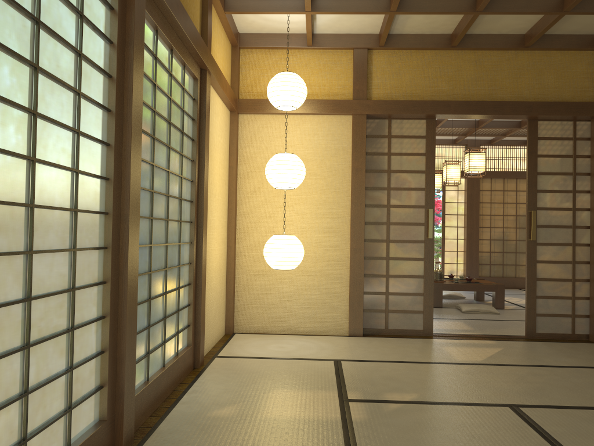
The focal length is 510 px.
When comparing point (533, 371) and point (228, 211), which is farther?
point (228, 211)

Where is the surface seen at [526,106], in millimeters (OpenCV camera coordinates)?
(2273, -1152, 5097)

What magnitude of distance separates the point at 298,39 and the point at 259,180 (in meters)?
1.48

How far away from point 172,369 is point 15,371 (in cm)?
171

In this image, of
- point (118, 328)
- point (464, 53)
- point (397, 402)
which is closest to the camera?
point (118, 328)

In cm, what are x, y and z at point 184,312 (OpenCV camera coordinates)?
(-79, 63, 361)

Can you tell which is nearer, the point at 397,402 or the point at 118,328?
the point at 118,328

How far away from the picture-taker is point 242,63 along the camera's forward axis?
5292mm

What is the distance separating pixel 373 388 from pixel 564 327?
2892 mm

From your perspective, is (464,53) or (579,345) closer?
(579,345)

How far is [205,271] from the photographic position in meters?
3.93

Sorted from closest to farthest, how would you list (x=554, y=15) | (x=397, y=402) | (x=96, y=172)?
(x=96, y=172), (x=397, y=402), (x=554, y=15)

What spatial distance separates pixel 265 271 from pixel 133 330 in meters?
2.86

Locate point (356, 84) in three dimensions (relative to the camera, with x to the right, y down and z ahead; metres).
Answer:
(0.60, -1.40, 5.19)

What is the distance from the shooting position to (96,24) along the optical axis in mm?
2119

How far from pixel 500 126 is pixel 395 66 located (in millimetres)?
4427

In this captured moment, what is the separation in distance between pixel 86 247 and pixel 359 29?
390 centimetres

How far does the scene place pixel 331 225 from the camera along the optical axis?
5215mm

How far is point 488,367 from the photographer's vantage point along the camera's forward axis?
13.0 feet

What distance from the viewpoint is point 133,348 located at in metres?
2.41

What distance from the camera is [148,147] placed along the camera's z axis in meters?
2.80

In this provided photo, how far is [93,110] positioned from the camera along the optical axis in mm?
2106

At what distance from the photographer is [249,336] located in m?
4.99
